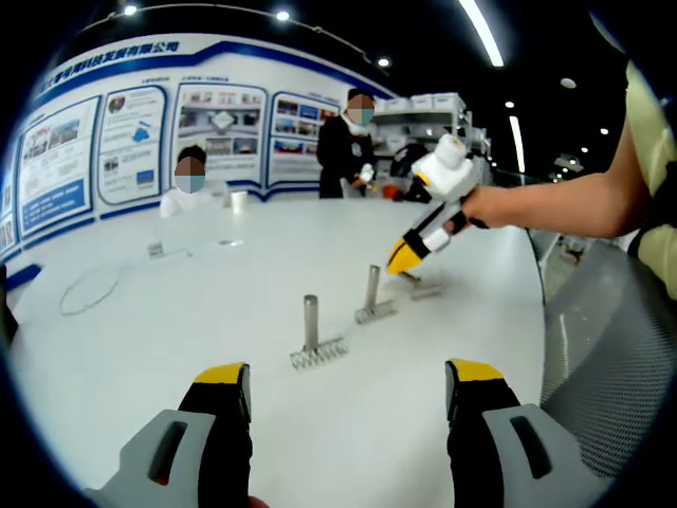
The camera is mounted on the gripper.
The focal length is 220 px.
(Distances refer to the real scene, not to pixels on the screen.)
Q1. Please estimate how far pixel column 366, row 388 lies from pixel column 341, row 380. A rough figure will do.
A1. 1 in

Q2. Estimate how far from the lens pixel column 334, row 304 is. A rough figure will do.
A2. 11 in

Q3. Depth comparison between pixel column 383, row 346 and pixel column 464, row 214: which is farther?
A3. pixel column 464, row 214

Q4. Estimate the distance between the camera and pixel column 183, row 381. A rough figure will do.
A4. 5 in

